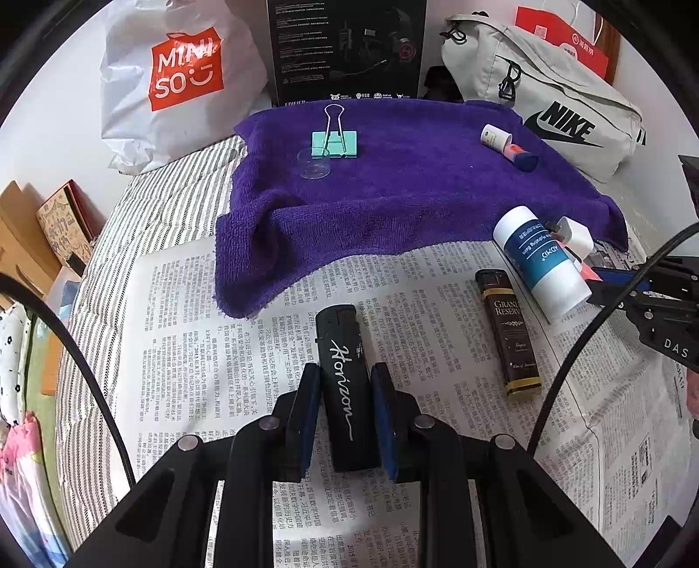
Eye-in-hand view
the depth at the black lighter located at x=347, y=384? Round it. 0.11 m
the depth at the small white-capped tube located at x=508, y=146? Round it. 0.22 m
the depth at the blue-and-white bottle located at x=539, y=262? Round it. 0.13 m
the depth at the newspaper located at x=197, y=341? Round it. 0.14 m
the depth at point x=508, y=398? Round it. 0.12 m
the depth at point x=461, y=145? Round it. 0.25 m
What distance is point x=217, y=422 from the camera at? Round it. 0.11 m
